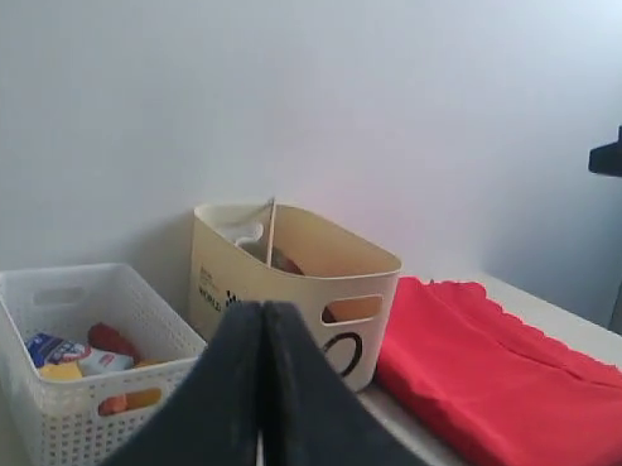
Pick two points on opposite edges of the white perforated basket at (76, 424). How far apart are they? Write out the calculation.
Physical span ≈ 16.9 cm
Edges: (9, 405), (142, 279)
Span in the image = sqrt((142 - 9)^2 + (405 - 279)^2) = 183 px
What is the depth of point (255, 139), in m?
0.76
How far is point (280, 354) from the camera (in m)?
0.09
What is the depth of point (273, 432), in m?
0.09
